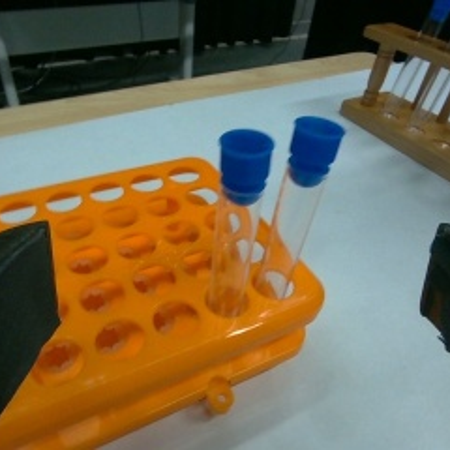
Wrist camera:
If you stood facing the lens, would the blue-capped test tube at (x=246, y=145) be on your right compared to the blue cap at (x=317, y=135)? -> yes
A vertical line sweeps across the photo from left to right. Which does it reach last, the blue cap at (x=317, y=135) or the blue-capped test tube? -> the blue cap
